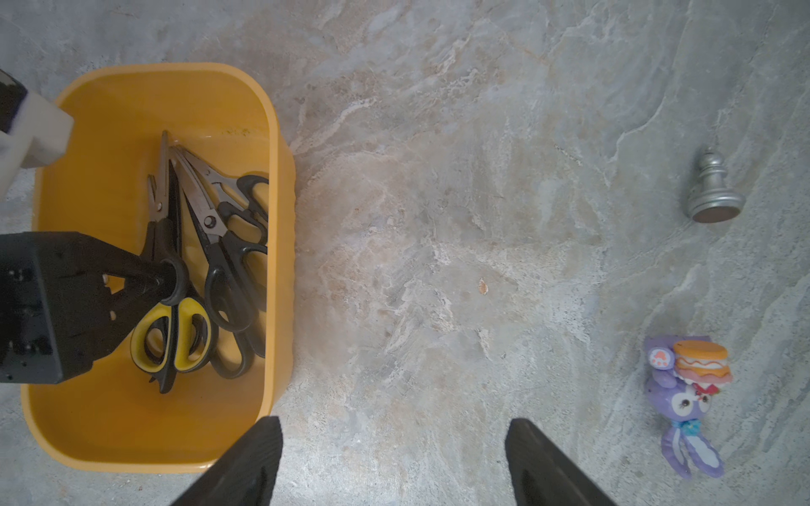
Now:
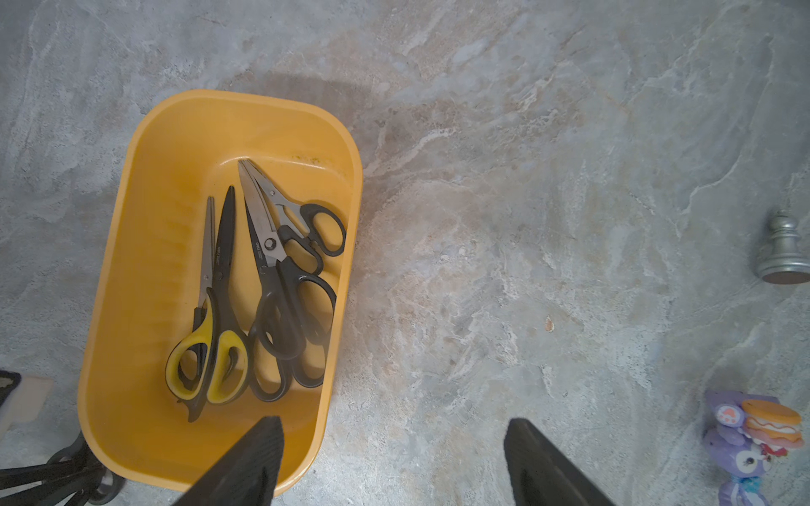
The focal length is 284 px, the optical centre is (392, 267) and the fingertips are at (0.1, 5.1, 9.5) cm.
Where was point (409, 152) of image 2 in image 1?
[330, 127]
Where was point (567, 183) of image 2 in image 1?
[491, 142]
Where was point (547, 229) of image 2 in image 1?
[474, 191]
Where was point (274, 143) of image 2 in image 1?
[199, 121]
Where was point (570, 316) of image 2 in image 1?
[503, 276]
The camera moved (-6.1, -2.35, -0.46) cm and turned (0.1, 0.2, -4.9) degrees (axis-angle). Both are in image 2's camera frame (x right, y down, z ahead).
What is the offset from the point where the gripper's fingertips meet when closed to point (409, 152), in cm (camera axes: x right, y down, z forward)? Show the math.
In image 1: (330, 127)
Lens distortion: small
With the camera's turn undone = (330, 127) rotated by (-0.1, -0.2, 4.9) degrees = (341, 123)
Parallax in x = 341 - 409 = -68 px
Pixels from centre = 341 - 392 = -51 px
Depth = (focal length * move right - pixels from centre * move ahead) / parallax = (284 * (-6.1) - (-51) * (-0.46)) / (-68) = (-1732.4 - 23.46) / (-68) = -1755.86 / (-68) = 25.8 cm
Right of the camera ≈ 1.5 cm
Down from the camera ≈ -9.7 cm
From the fingertips = (right, down, depth) - fingertips = (1.5, -9.7, 25.8) - (0.1, 5.1, 9.5) = (1.4, -14.8, 16.3) cm
Between the fingers? no
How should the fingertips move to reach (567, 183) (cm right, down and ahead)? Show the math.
In image 1: (491, 142)
Lens distortion: small
With the camera's turn undone = (491, 142) rotated by (-0.1, -0.2, 4.9) degrees = (500, 152)
Parallax in x = 500 - 567 = -67 px
Pixels from centre = 500 - 392 = 108 px
Depth = (focal length * move right - pixels from centre * move ahead) / parallax = (284 * (-6.1) - 108 * (-0.46)) / (-67) = (-1732.4 - (-49.68)) / (-67) = -1682.72 / (-67) = 25.1 cm
Right of the camera ≈ 15.5 cm
Down from the camera ≈ -7.0 cm
From the fingertips = (right, down, depth) - fingertips = (15.5, -7.0, 25.1) - (0.1, 5.1, 9.5) = (15.4, -12.1, 15.6) cm
Between the fingers? no
